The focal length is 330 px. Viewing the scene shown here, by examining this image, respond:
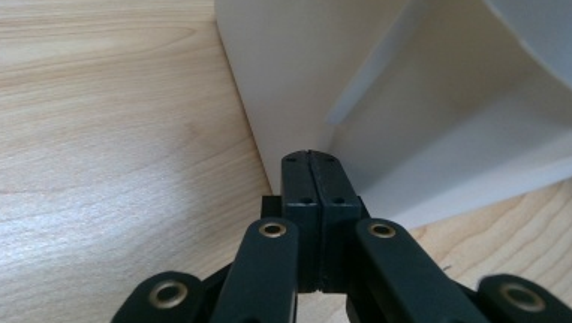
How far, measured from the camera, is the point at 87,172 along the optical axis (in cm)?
12.8

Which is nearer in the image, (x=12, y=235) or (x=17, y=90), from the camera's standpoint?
(x=12, y=235)

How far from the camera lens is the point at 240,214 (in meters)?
0.143

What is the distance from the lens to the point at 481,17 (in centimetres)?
5.8

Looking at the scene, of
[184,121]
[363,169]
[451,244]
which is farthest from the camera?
[451,244]

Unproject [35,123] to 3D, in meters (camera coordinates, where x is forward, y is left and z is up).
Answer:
(0.130, 0.103, 0.016)

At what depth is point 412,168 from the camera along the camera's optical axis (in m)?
0.082

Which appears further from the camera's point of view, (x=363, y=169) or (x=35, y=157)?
(x=35, y=157)

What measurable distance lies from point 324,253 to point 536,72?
0.056 meters

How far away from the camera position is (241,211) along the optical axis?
5.66 inches

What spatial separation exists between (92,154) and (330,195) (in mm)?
105

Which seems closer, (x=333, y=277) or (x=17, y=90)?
(x=333, y=277)

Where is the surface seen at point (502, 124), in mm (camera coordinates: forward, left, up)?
(63, -41, 7)

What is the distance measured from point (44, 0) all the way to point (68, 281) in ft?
0.460

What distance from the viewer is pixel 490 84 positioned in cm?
6.0

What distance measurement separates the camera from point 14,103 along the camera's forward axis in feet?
0.428

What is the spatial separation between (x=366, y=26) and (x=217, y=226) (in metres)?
0.097

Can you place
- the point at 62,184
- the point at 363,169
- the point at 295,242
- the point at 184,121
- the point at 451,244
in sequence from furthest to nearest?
the point at 451,244 → the point at 184,121 → the point at 62,184 → the point at 363,169 → the point at 295,242

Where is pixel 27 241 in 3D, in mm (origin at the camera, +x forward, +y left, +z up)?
(111, 91, -28)

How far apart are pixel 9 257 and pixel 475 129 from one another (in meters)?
0.143

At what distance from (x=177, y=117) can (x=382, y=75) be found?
0.354 ft

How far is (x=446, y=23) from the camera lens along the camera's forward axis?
62mm

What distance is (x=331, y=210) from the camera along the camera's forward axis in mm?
78
